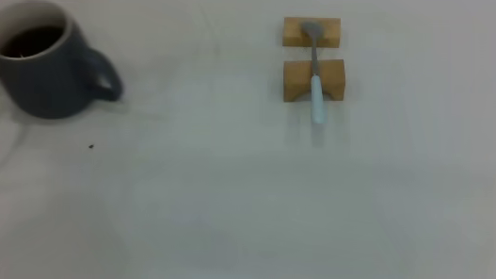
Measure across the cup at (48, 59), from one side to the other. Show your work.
Actual size ≈ 8.6 cm
Edge pixels: (2, 81), (85, 42)
Apparent size = √((85 - 2)² + (81 - 42)²) = 92 px
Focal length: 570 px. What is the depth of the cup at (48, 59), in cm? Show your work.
Distance = focal length × actual size / apparent size = 570 × 8.6 / 92 = 53.3 cm
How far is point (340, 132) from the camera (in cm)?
57.6
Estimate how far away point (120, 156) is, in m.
0.56
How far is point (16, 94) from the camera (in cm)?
56.0
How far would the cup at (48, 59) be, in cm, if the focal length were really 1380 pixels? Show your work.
Distance = focal length × actual size / apparent size = 1380 × 8.6 / 92 = 129.0 cm
